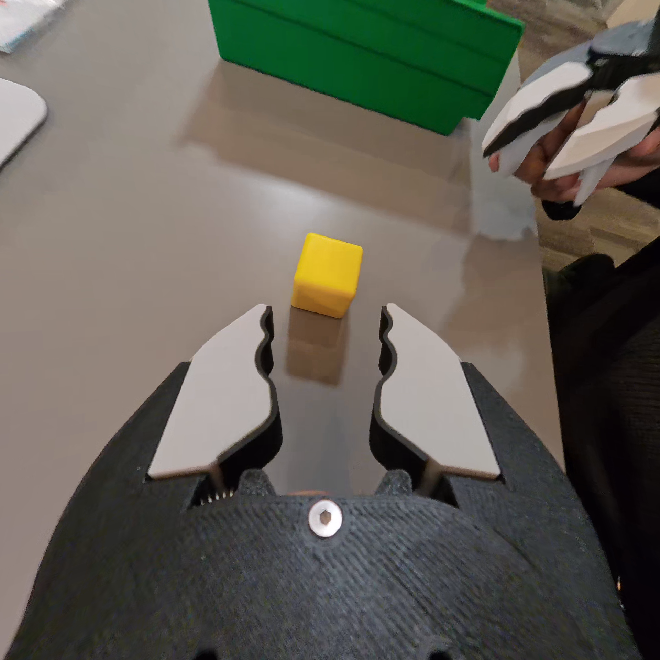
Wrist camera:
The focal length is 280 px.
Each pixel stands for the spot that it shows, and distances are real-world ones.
Query: Distance between the spot at pixel <326, 202> and the spot at pixel <331, 392> please
Result: 6.8 in
Query: How far away from the viewer does the spot at pixel <411, 453> sit?
Result: 2.6 in
Query: Work out how far the spot at pixel <411, 453> is from the spot at pixel <299, 592>.
Result: 1.4 in
